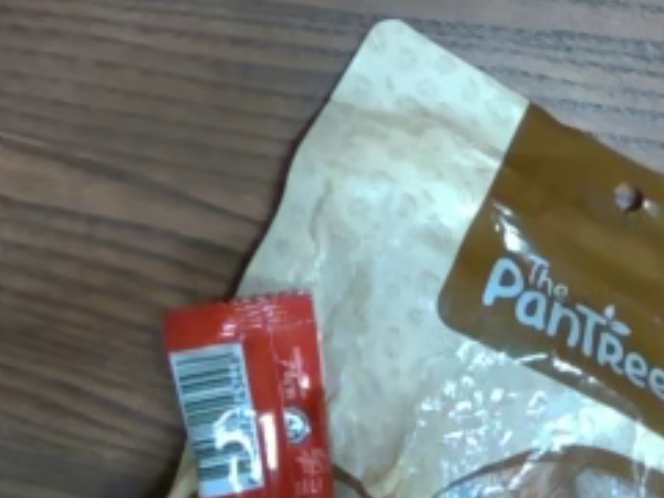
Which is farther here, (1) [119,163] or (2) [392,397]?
(1) [119,163]

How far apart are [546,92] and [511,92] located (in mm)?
10

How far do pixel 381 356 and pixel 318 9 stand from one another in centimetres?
8.7

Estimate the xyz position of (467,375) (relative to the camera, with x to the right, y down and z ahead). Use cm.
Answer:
(3.1, 2.9, 20.0)

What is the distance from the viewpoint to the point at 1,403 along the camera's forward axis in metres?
0.23

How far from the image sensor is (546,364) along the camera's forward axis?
0.20 metres

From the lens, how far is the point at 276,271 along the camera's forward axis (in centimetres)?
21.0

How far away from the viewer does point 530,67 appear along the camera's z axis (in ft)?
0.74

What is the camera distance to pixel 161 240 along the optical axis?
22.5 cm

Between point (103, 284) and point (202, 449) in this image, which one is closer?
point (202, 449)

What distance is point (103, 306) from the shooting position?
8.86 inches

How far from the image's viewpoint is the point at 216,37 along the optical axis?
0.22 metres

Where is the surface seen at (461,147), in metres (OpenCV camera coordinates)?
(0.032, -0.024, 0.213)

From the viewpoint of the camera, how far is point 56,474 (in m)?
0.23

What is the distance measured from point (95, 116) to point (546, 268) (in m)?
0.11

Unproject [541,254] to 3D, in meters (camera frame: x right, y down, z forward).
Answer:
(0.049, 0.001, 0.205)

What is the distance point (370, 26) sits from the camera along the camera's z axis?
0.22 m

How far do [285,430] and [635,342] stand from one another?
84 millimetres

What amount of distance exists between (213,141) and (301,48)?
0.03m

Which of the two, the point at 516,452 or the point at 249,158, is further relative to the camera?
the point at 249,158

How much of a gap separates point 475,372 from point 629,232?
5.5 centimetres
